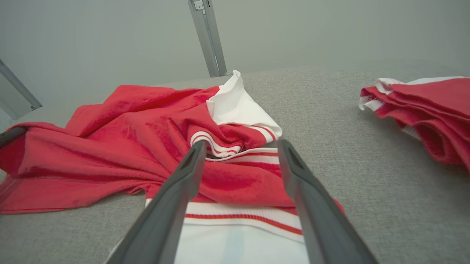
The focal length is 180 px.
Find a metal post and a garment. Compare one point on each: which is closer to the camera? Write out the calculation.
Metal post: pixel (208, 36), depth: about 64.3 cm
Garment: pixel (110, 146), depth: about 22.5 cm
Compare the depths: 22.5 < 64.3
Closer: garment
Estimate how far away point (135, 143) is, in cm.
23.0
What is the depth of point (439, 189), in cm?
13.9
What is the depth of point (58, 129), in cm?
25.1
